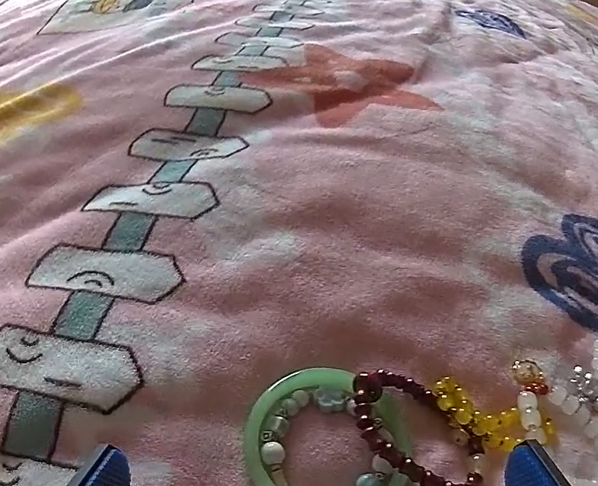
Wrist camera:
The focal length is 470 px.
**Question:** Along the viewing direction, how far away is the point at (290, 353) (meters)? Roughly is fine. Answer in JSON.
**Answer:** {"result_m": 0.21}

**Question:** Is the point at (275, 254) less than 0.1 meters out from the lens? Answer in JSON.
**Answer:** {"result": false}

